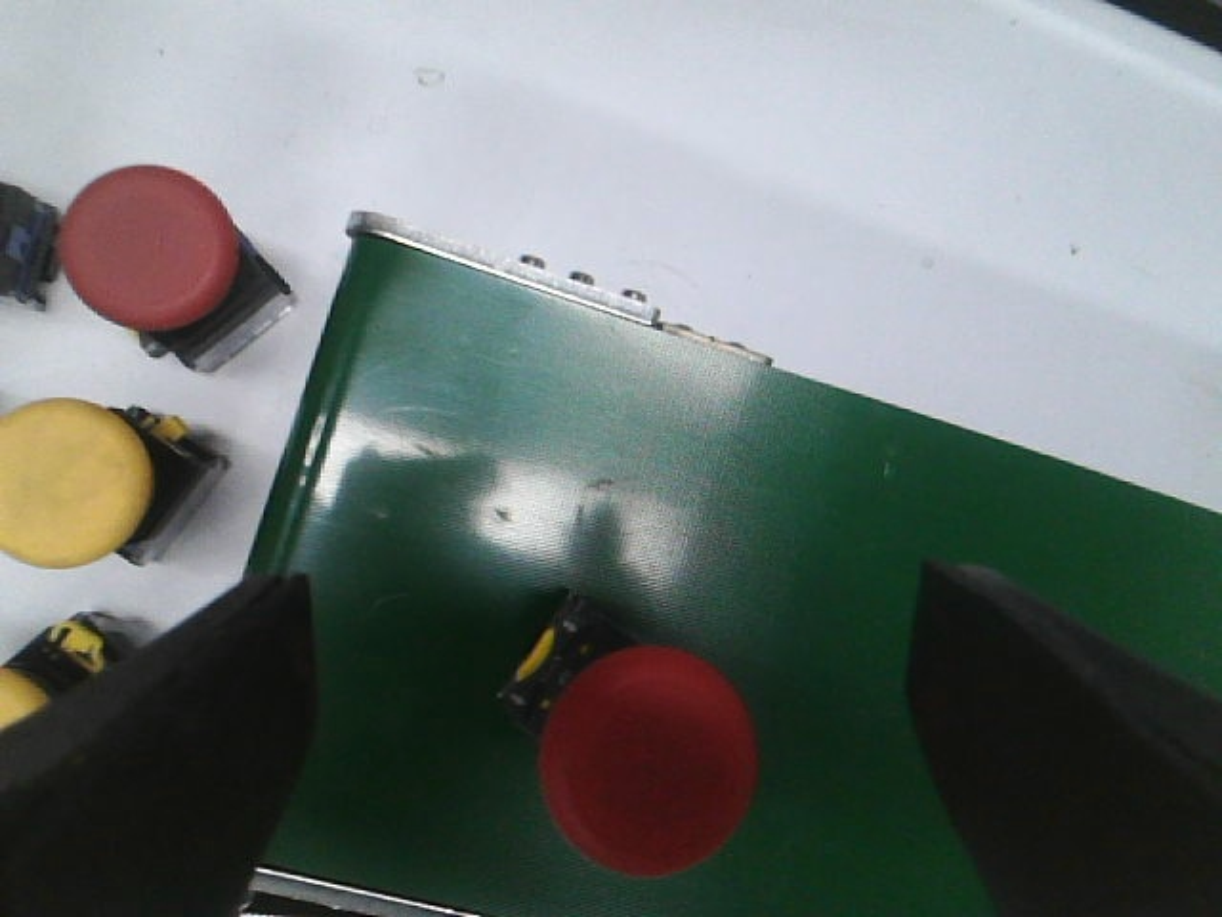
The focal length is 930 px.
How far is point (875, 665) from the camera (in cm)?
24.5
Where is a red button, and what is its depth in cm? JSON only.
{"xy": [650, 759], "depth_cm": 16.3}
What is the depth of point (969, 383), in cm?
32.9
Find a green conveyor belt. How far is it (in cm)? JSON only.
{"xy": [802, 497], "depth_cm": 24.4}
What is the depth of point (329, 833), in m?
0.22
